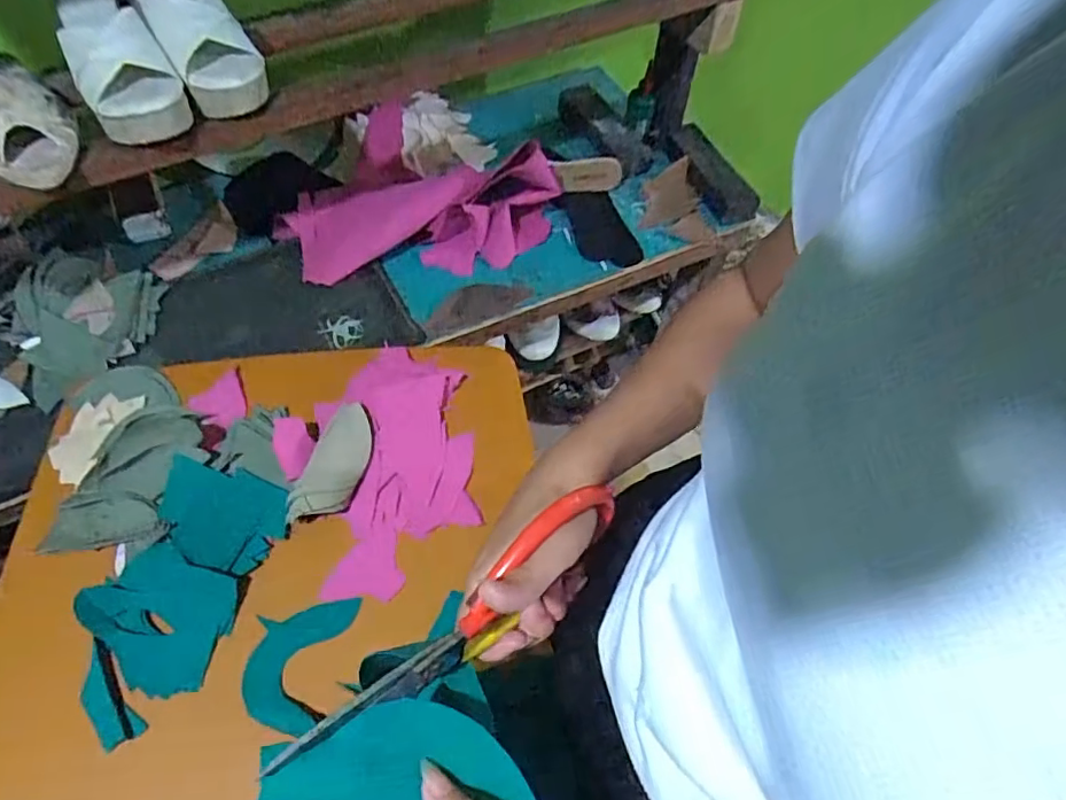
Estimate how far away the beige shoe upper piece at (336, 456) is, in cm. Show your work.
Edge pixels: (359, 403), (292, 523)
Physical span ≈ 12.2 cm
Span in pixels = √((359 - 292)² + (523 - 403)²) = 137 px
Focal length ≈ 640 px
Depth = focal length · physical span / span in pixels = 640 · 12.2 / 137 = 57.0 cm
